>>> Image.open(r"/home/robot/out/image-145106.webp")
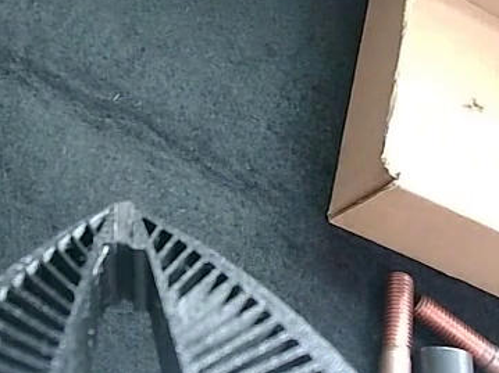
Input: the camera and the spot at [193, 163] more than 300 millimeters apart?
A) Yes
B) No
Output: B
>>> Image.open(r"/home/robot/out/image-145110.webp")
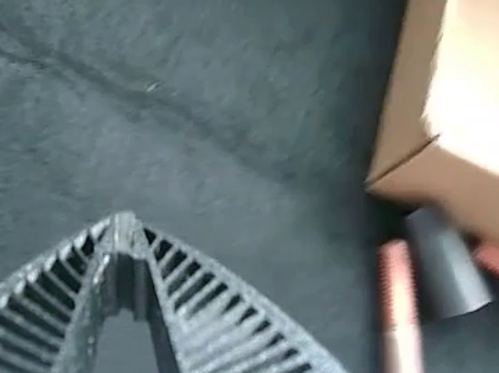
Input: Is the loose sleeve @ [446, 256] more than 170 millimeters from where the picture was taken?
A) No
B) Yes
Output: B
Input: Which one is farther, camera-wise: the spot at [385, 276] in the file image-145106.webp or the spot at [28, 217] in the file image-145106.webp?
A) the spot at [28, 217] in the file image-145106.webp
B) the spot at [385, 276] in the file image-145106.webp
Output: B
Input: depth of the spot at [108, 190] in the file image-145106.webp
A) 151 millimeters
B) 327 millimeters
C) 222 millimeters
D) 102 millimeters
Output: C
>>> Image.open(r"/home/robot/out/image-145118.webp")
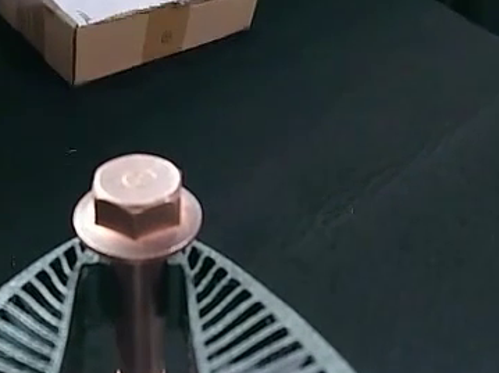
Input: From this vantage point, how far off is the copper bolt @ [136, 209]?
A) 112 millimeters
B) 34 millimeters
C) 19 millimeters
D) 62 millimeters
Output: A
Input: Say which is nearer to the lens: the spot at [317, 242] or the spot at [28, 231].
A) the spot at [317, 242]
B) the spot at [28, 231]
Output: B
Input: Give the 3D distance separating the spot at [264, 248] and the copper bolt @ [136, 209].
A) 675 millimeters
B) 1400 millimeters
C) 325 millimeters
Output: C
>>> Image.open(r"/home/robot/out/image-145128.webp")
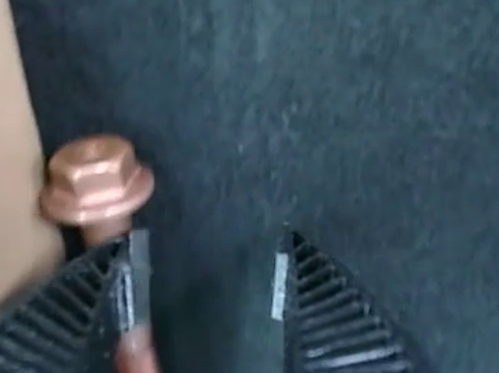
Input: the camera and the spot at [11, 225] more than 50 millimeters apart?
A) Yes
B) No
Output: A
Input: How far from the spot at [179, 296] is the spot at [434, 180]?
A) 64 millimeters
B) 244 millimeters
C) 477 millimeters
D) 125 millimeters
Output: A
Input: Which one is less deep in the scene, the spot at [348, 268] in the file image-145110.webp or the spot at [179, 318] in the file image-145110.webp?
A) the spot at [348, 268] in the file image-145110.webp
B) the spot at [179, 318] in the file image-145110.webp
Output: B
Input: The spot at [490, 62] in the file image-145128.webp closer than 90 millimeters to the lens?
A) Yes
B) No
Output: B
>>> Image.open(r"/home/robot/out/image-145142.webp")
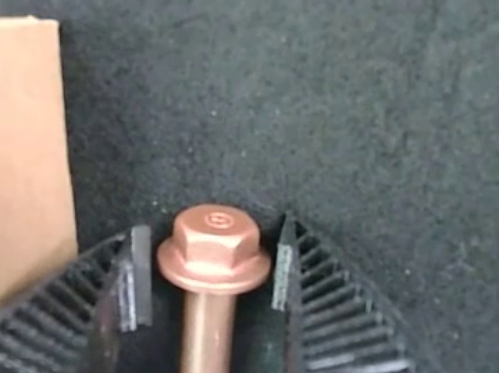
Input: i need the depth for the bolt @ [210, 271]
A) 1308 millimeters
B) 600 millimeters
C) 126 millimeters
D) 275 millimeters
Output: C
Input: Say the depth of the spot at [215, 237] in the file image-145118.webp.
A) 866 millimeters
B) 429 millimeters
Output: B
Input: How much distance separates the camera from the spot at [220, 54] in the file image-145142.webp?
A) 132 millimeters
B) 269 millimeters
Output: A
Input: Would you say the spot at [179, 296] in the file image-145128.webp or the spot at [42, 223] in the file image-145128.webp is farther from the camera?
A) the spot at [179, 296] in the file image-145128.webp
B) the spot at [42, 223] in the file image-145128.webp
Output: A
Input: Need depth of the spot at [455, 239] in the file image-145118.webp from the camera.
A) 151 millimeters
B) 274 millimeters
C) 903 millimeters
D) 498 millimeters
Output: D
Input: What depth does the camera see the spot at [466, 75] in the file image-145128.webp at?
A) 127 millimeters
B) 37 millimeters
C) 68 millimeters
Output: A
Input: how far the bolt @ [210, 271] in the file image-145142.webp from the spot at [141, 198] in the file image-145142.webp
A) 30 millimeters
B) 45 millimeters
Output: A
